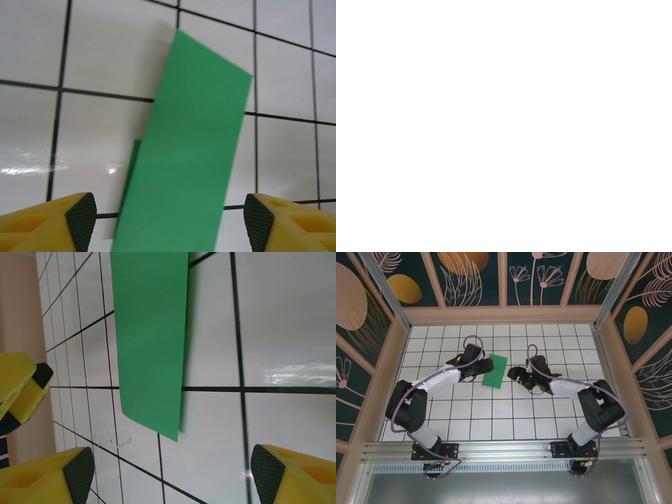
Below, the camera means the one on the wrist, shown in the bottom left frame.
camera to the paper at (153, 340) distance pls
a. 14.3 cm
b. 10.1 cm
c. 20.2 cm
c
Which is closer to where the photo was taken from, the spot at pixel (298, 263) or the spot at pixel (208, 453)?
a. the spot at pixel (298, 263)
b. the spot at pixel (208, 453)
a
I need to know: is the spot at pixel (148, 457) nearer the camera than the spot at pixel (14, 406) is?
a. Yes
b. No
b
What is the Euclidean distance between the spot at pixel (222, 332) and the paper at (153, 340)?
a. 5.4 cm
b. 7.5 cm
b
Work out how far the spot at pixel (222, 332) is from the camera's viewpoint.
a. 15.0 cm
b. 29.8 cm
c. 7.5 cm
a
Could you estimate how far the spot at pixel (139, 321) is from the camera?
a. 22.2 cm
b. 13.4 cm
a
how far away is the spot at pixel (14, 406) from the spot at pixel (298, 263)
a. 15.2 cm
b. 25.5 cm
b
